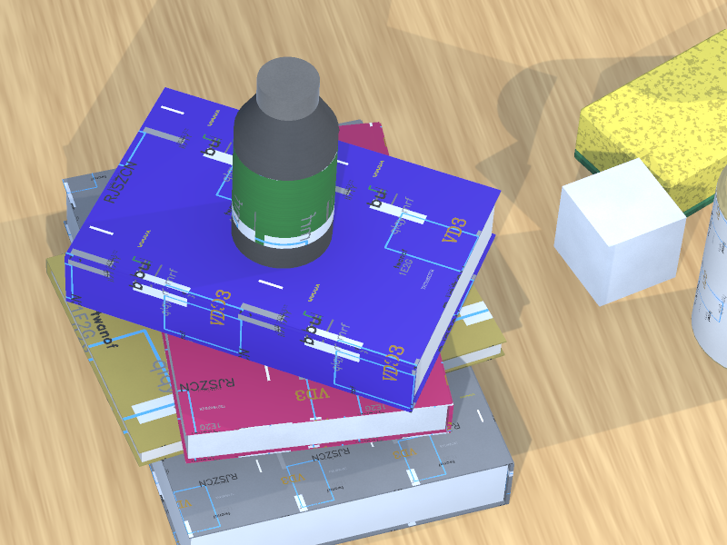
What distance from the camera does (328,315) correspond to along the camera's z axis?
1551 mm

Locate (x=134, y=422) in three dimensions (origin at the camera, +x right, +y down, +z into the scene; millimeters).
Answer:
(-114, 75, 1575)

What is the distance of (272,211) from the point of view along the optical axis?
1.538 meters

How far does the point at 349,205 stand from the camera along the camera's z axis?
5.247ft

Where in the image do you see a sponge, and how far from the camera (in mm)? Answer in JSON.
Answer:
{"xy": [666, 124], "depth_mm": 1739}

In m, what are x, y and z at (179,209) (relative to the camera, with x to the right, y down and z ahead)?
(-0.092, -0.032, 1.592)

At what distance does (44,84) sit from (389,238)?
29.5 cm

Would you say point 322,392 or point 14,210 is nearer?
point 322,392

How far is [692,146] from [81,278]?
362 mm

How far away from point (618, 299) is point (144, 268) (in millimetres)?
283

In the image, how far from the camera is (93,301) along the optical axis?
1.586m

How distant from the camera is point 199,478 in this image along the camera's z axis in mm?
1569

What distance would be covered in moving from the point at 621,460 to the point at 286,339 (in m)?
0.199

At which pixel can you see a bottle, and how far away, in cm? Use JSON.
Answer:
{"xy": [284, 167], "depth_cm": 151.4}

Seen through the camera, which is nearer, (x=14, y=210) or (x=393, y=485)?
(x=393, y=485)

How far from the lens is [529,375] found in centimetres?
166.7

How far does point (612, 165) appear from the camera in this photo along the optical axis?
68.62 inches

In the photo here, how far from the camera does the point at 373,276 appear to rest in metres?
1.569
